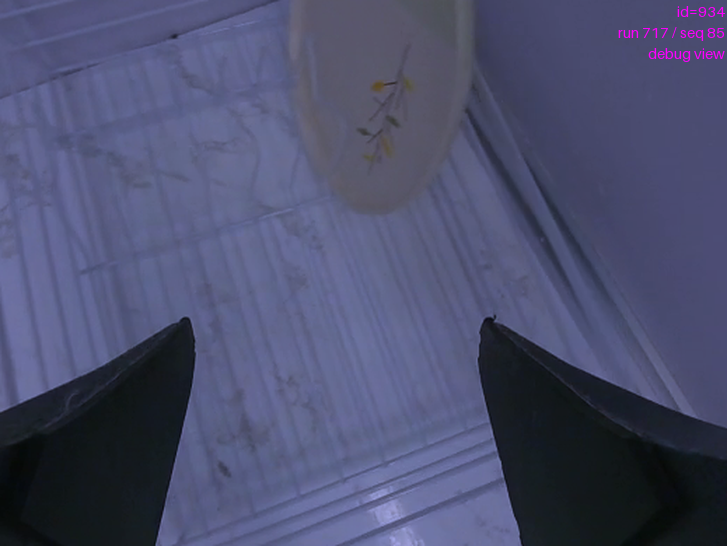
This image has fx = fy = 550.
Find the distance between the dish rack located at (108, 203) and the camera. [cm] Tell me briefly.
Roughly 41.4cm.
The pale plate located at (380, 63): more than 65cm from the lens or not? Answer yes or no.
No
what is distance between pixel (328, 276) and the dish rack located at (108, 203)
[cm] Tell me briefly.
18.0cm or so.
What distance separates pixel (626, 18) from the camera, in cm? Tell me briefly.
Looks like 34.3cm.
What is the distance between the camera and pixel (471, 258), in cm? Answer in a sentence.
It's 42.9cm away.
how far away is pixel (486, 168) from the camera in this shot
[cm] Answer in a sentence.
It's 45.2cm away.
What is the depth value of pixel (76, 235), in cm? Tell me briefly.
Roughly 40.5cm from the viewpoint.
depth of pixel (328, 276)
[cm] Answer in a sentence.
It's 41.5cm away.
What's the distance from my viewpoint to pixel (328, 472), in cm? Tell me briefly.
Close to 37.7cm.
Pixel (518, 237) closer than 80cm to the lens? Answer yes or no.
Yes
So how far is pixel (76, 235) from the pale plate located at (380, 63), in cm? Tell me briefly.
~26.1cm
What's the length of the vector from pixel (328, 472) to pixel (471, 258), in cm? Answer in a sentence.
That's roughly 19.1cm.
